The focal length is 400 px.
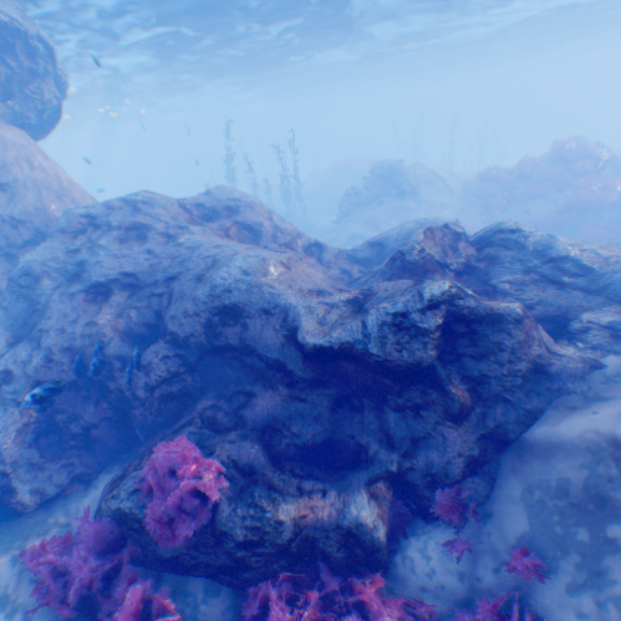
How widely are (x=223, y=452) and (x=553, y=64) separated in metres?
74.8

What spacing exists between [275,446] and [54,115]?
15.1 m

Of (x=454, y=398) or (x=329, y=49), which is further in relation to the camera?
(x=329, y=49)

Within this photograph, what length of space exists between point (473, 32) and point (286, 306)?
114ft

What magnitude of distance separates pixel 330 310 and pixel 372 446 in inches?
93.3

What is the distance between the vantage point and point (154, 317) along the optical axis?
8.75m

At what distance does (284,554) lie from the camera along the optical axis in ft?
18.4

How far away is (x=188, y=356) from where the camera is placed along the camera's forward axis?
783 centimetres

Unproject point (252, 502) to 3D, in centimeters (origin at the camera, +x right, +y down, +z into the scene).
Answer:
(-83, 270, 567)

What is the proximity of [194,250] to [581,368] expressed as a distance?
8.04m

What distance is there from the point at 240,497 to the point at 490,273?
663 centimetres

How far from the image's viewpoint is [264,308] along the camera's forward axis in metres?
7.40

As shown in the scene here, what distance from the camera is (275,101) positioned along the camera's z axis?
54.5m

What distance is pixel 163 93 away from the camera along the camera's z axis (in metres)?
37.1

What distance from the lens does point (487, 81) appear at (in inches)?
2740

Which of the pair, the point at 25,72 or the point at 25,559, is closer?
the point at 25,559

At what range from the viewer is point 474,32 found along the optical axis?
30.9m

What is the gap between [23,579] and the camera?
599cm

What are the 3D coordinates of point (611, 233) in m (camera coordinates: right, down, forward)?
(13.91, -3.58, 18.44)

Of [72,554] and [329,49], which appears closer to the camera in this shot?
[72,554]

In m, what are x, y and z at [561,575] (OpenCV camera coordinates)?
(3.02, 3.18, 4.86)

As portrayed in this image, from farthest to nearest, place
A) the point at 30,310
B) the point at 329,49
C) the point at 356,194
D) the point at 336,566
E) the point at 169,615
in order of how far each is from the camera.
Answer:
the point at 329,49 → the point at 356,194 → the point at 30,310 → the point at 336,566 → the point at 169,615

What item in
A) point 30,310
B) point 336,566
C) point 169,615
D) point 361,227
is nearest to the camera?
point 169,615
